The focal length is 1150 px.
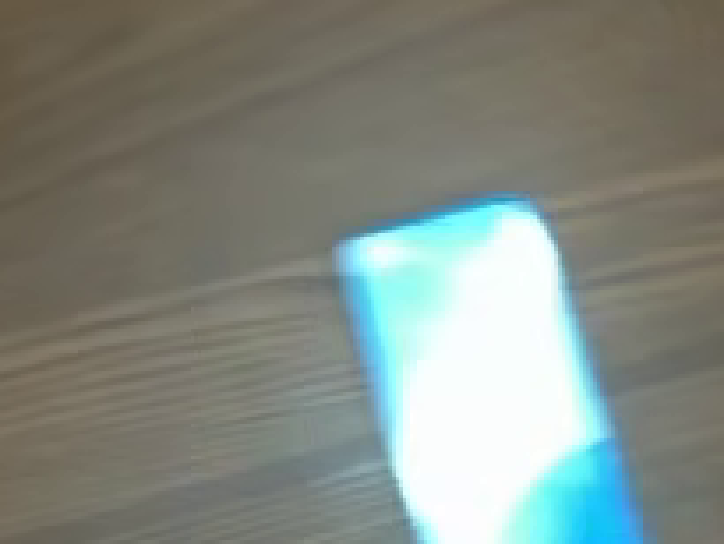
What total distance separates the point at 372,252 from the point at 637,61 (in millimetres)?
146

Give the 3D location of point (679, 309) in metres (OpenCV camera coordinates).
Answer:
(0.127, 0.014, 0.453)

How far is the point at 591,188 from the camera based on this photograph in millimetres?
466

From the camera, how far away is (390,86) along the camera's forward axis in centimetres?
47.5

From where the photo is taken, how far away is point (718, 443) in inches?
17.28

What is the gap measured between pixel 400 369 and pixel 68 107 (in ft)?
0.56

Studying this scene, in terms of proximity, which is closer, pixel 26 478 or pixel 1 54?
pixel 26 478

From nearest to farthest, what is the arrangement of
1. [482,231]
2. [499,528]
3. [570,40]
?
[499,528], [482,231], [570,40]

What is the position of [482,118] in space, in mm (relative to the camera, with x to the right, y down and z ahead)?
(50, -64, 473)

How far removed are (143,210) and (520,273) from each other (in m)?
0.15

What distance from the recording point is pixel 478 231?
0.45 metres

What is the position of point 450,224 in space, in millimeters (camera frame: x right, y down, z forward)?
(35, -19, 449)

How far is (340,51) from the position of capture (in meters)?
0.48

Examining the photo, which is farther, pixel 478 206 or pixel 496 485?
pixel 478 206

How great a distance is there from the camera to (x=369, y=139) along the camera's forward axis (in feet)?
1.53

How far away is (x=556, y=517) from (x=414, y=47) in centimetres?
19.9

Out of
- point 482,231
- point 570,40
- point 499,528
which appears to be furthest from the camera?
point 570,40

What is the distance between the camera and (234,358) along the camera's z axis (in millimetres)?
440

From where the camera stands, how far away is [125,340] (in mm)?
439

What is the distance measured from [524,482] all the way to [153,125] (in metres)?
0.20

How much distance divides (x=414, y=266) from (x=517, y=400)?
0.06 m

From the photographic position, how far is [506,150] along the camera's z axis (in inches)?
18.46

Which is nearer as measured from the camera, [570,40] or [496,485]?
[496,485]
